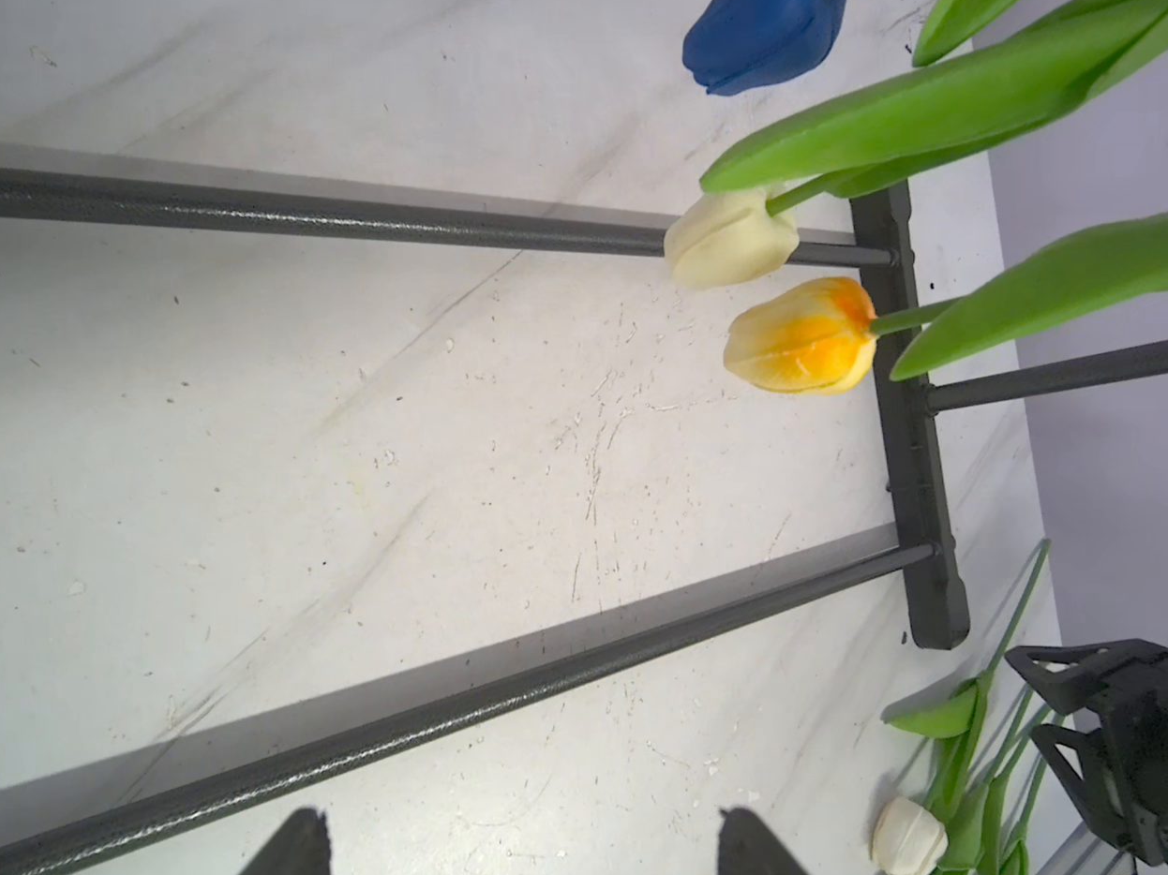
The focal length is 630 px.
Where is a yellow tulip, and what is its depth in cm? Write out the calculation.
Position in the image: (799, 321)
Edges: (799, 286), (799, 393)
Apparent size = 393 - 286 = 107 px
Real size ≈ 2.7 cm
Depth = focal length × real size / apparent size = 630 × 2.7 / 107 = 15.9 cm
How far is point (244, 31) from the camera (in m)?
0.240
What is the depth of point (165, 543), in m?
0.216
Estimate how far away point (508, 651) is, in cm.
28.1
